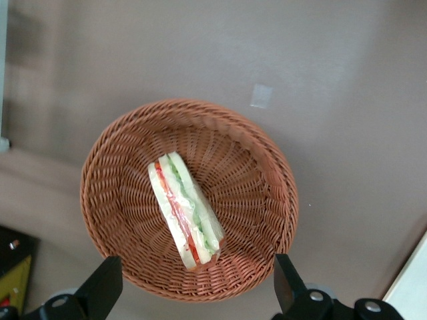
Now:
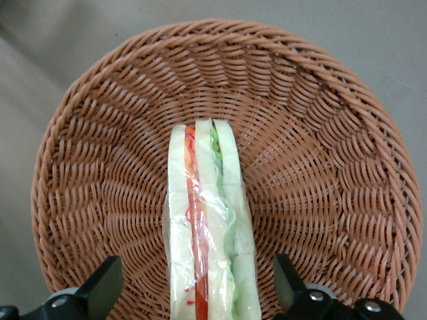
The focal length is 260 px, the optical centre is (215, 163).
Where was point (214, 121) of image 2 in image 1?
[168, 154]
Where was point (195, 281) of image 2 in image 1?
[186, 240]
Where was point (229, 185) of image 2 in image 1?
[188, 189]
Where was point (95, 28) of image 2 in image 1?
[73, 121]
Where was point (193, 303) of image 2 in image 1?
[188, 249]
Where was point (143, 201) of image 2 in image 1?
[150, 211]
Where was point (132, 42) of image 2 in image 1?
[105, 134]
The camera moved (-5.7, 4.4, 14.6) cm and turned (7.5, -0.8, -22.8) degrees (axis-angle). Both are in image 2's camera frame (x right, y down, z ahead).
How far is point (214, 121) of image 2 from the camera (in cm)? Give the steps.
In image 1: (168, 154)
Lens distortion: small
With the camera's turn undone = (168, 154) rotated by (-7.5, 0.8, 22.8) degrees = (172, 170)
Disparity in y = 170 - 121 = 49 px
Pixels from centre = 170 - 163 = 7 px
Depth = (focal length · move down - pixels from centre · move ahead) / disparity = (260 · 4.4 - 7 · 14.6) / 49 = (1144 - 102.2) / 49 = 1041.8 / 49 = 21.3 cm
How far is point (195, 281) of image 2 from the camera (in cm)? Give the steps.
In image 1: (186, 240)
Lens distortion: small
With the camera's turn undone = (186, 240) rotated by (-7.5, 0.8, 22.8) degrees = (153, 260)
Disparity in x = 153 - 195 = -42 px
Pixels from centre = 153 - 215 = -62 px
Depth = (focal length · move right - pixels from centre · move ahead) / disparity = (260 · (-5.7) - (-62) · 14.6) / (-42) = (-1482 - (-905.2)) / (-42) = -576.8 / (-42) = 13.7 cm
